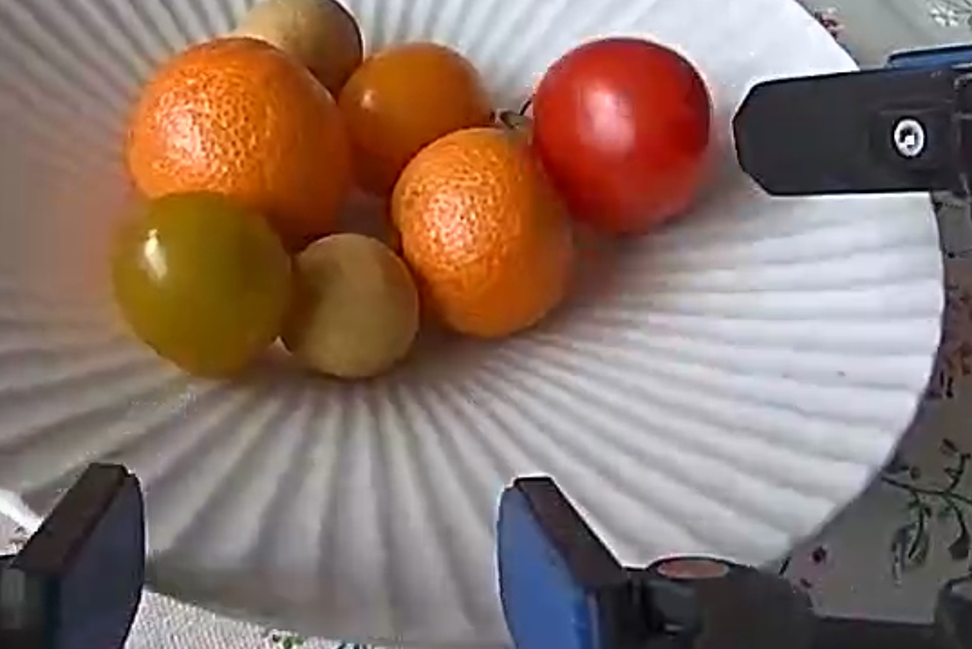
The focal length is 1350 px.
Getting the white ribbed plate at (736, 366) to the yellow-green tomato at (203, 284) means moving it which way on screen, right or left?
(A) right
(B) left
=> (B)
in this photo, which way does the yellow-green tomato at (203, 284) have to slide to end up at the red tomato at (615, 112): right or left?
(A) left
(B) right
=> (B)
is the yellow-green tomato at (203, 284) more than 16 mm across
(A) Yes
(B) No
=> (A)
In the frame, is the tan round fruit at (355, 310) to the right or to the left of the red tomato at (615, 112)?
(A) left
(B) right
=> (A)
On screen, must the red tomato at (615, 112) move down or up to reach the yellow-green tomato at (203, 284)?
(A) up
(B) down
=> (B)
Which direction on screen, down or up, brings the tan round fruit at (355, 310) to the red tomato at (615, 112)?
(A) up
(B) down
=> (A)
